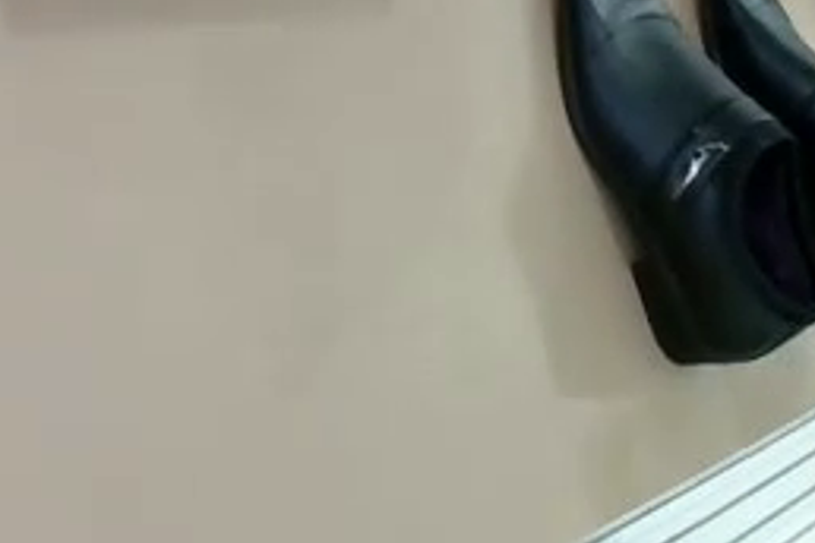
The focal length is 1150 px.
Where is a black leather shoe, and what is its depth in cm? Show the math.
Position in the image: (693, 162)
Endpoints: (594, 176), (759, 110)
Span in the image = sqrt((759 - 594)^2 + (176 - 110)^2) = 178 px
Real span: about 10.4 cm
Distance = focal length * real span / span in the image = 1150 * 10.4 / 178 = 67.2 cm
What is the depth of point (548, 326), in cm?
61.8
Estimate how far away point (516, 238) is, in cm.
61.2
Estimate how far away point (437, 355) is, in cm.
56.8
